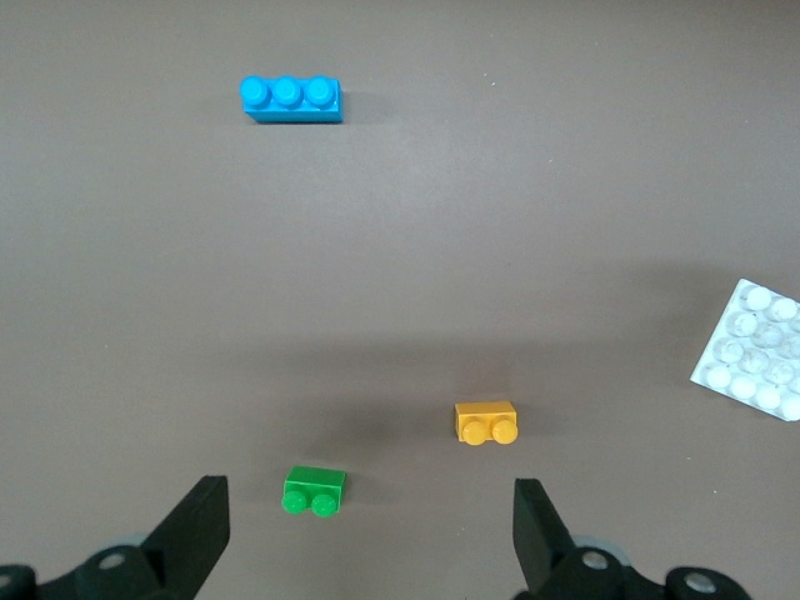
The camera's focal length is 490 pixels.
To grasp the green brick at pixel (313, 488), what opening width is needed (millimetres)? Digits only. 45
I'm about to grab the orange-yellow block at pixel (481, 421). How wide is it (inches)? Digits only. 1.7
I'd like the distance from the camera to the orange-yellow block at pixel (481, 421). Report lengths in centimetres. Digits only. 51.2
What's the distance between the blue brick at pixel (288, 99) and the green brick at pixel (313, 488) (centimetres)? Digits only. 40.4
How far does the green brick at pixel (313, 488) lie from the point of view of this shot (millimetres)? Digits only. 528
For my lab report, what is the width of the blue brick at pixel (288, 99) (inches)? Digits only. 1.7
